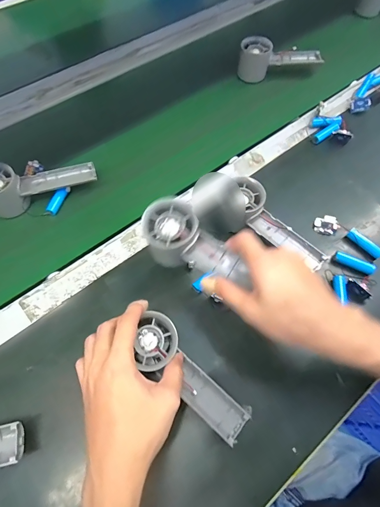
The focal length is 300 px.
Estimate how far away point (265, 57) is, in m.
0.54
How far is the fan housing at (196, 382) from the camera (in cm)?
31.1
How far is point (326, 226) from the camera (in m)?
0.42
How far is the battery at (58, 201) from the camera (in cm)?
44.5
